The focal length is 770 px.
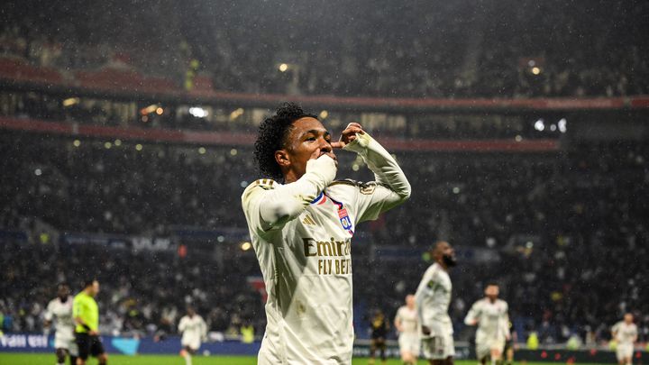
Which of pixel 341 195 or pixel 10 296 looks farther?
pixel 10 296

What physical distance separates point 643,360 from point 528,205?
14920 millimetres

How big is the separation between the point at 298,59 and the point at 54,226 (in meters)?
15.3

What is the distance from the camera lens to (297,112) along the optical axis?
3.99 m

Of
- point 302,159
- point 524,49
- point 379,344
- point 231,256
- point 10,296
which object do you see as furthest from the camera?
point 524,49

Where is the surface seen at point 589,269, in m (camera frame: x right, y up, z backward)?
(11.56, -3.78, -33.69)

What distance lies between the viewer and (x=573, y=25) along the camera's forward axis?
39688 mm

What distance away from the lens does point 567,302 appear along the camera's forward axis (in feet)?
103

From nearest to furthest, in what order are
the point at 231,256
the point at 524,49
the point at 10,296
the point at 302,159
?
the point at 302,159 < the point at 10,296 < the point at 231,256 < the point at 524,49

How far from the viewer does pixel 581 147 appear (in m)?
38.1

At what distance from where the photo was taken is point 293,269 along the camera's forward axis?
3498mm

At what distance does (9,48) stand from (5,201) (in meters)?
7.42

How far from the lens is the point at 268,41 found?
43344mm

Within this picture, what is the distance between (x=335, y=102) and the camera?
130 feet

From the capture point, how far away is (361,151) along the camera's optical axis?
3889 millimetres

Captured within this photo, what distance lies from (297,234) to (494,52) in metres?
39.5

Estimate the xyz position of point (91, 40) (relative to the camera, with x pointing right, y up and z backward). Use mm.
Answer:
(-12210, 7463, -40406)

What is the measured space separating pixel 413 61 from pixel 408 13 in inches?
105

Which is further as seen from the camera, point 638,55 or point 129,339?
point 638,55

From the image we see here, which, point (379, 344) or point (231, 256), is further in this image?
point (231, 256)

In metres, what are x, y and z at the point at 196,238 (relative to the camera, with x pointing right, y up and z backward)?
(-5.89, -2.58, -35.59)

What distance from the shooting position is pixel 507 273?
111ft

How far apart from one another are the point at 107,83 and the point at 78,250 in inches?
382
